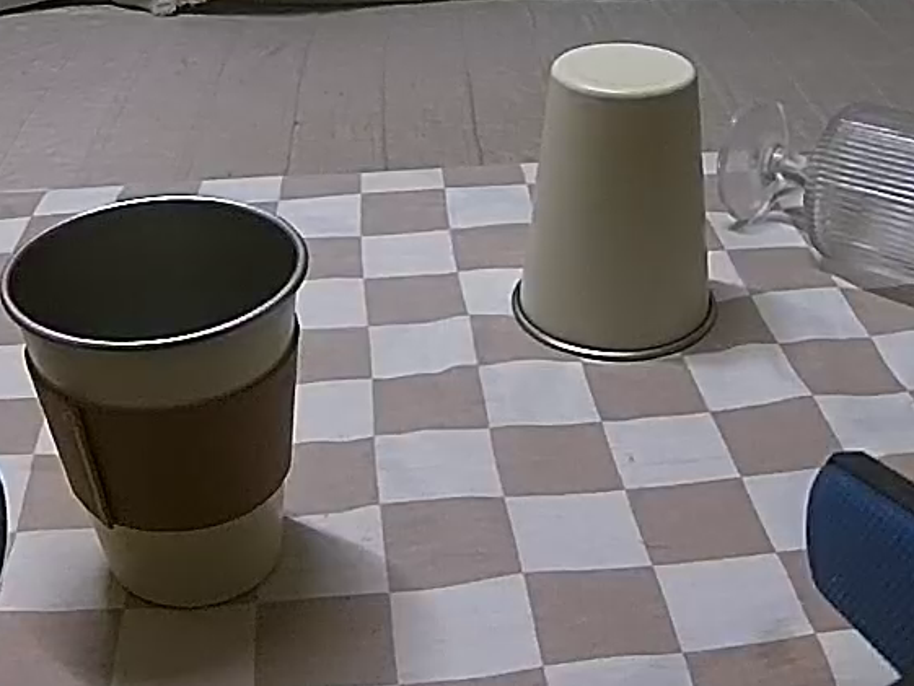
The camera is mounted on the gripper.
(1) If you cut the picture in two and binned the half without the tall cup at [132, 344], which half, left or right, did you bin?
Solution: right
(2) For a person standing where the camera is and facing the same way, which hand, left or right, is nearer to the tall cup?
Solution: left
